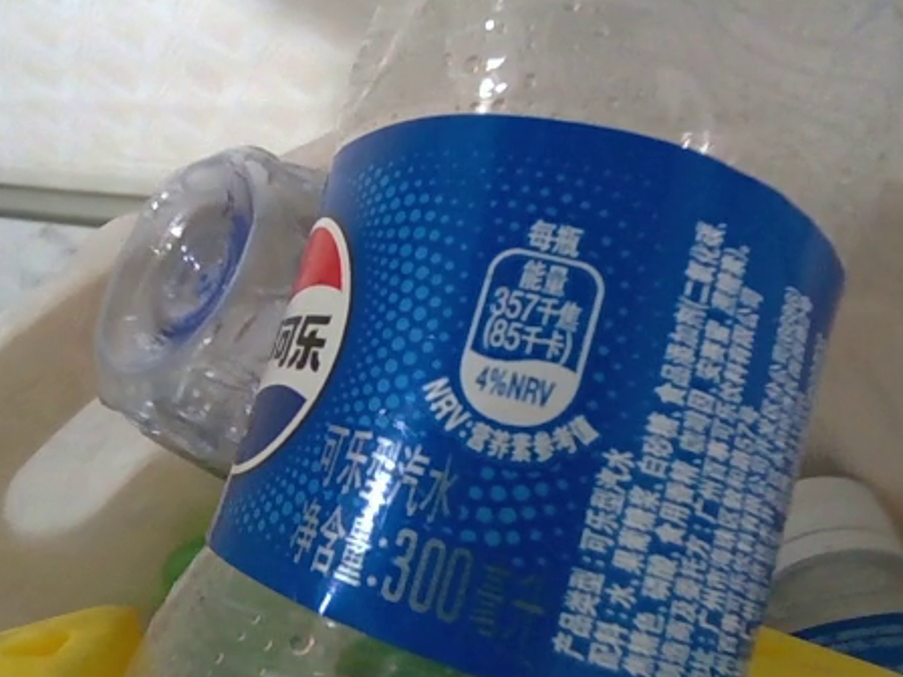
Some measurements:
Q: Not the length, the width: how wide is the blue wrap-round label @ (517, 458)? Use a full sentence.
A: Side to side, the width of the blue wrap-round label @ (517, 458) is about 46 mm.
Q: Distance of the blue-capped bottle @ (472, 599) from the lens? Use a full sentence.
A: The photo places the blue-capped bottle @ (472, 599) at a depth of 58 mm.
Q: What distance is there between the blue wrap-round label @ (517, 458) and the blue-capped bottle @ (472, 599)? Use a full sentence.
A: The 3D distance between the blue wrap-round label @ (517, 458) and the blue-capped bottle @ (472, 599) comes to 11 mm.
